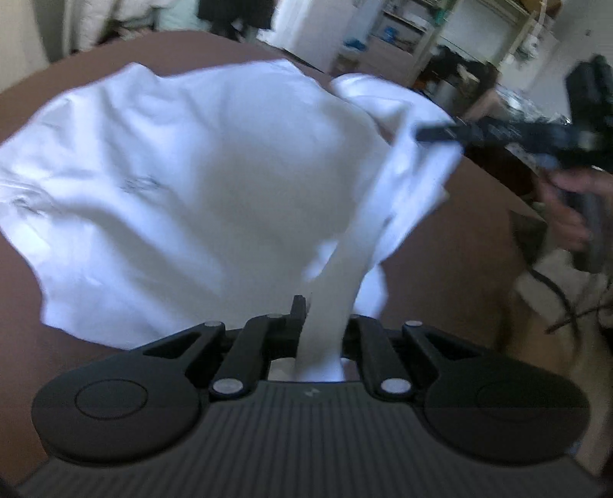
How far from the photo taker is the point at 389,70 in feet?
9.137

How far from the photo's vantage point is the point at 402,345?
9.0 centimetres

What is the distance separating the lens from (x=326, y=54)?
2791mm

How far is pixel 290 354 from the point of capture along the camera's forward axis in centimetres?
10.1

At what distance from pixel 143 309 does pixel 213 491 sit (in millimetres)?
184

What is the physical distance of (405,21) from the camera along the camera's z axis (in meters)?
2.424

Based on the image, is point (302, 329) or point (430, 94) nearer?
point (302, 329)

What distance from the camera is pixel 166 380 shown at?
61 mm

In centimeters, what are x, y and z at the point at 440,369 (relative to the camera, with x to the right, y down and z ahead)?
(3.5, 3.1, 6.7)

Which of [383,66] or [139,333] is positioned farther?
[383,66]

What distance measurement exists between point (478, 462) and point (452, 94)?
3481 millimetres

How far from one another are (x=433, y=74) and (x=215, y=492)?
3674 millimetres

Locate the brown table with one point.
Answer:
[460,238]

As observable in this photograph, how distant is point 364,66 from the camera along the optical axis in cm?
286.6

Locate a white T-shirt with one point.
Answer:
(184, 184)

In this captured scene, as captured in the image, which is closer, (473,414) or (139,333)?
(473,414)

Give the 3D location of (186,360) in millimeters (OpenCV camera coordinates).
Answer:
(-34, 30, 71)

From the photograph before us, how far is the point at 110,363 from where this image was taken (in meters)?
0.063

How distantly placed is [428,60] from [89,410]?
3.614 meters
